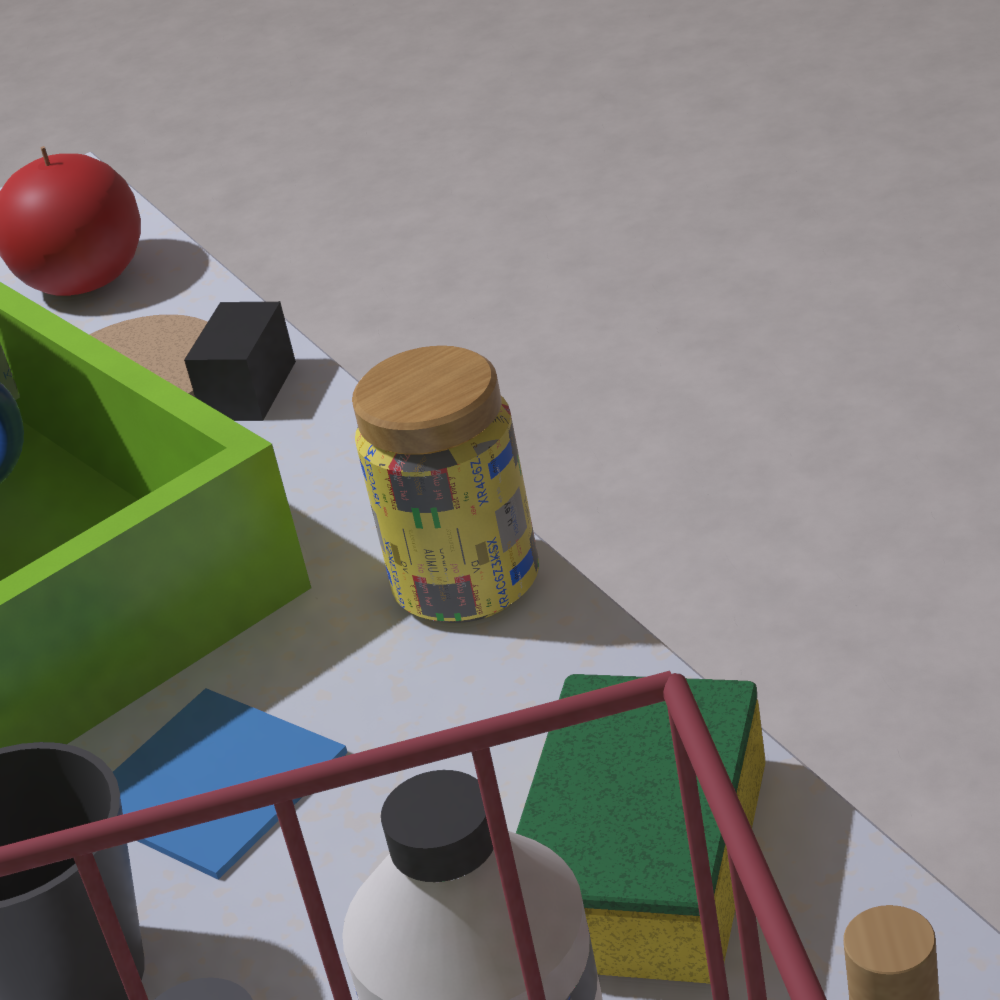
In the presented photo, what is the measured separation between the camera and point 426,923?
0.589 m

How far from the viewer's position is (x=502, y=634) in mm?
871

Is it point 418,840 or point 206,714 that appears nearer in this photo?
point 418,840

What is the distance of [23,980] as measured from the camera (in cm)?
70.9

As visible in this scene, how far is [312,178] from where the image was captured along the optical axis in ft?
9.369

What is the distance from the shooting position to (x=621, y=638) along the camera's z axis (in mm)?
857

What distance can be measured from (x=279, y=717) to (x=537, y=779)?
14.8 centimetres

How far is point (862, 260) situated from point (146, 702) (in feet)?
5.657

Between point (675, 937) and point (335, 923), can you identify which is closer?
point (675, 937)

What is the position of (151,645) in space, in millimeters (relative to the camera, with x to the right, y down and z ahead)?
(-140, 58, 870)

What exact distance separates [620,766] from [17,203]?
531mm

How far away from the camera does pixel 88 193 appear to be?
111.6 cm

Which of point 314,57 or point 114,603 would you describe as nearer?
point 114,603

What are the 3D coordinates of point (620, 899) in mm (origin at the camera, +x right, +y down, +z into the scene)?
(38, 128, 693)

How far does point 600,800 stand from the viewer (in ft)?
2.395

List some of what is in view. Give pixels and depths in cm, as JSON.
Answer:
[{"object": "block", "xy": [241, 359], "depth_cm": 100.8}, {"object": "tile", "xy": [211, 761], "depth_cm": 83.2}]

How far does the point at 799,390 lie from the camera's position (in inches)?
89.68

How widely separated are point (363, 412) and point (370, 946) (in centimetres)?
28.1
